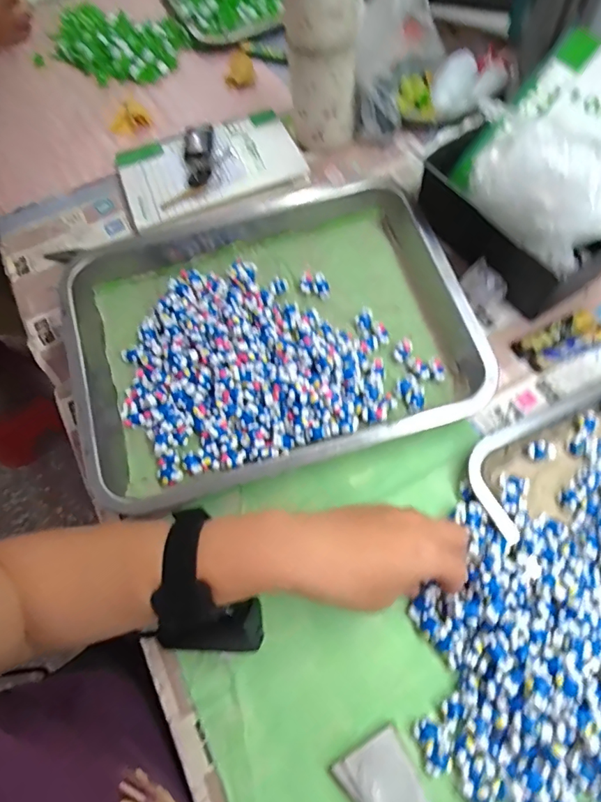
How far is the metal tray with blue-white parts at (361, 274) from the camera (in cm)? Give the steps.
Endpoints: (73, 406), (461, 287)
True span ≈ 38.8 cm
Span in the image = √((461 − 73)² + (406 − 287)²) = 406 px
Focal length ≈ 490 px
Distance from the camera = focal length × true span / span in the image = 490 × 38.8 / 406 = 46.8 cm
